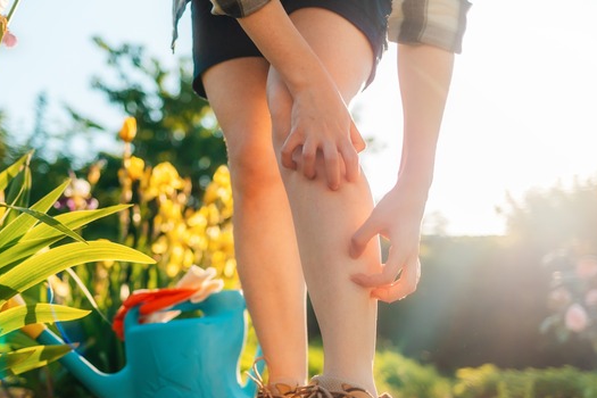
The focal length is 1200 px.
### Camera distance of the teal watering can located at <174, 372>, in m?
2.25 m.

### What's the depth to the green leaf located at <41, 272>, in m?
1.77 m.

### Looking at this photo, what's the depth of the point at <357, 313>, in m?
1.60 m.

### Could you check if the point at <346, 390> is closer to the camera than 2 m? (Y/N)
Y.

